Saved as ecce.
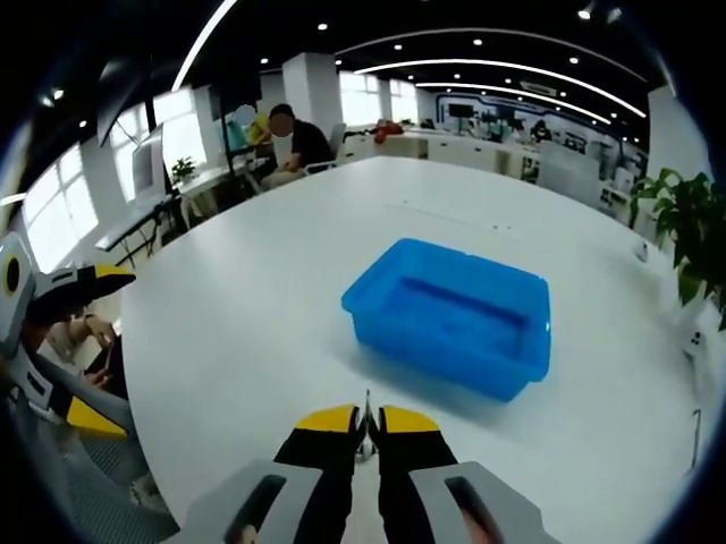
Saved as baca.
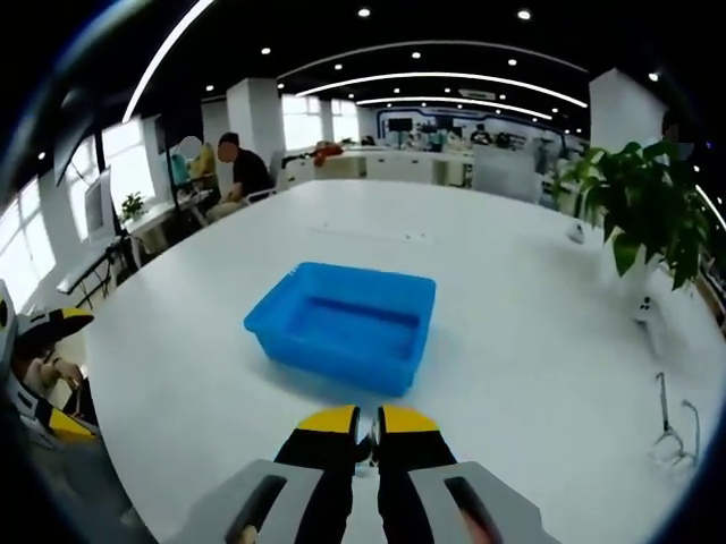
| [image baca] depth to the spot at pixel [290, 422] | 179 mm |
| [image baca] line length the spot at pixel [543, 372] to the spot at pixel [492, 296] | 135 mm |
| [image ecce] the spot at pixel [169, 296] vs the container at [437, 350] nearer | the container at [437, 350] |
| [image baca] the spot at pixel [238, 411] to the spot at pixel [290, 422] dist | 56 mm |
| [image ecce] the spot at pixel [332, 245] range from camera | 368 mm |
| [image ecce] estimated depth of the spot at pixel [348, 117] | 4401 mm |
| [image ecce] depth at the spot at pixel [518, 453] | 121 mm |
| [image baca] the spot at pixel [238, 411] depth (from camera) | 183 mm |
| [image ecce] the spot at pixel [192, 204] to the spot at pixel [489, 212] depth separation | 1962 mm |
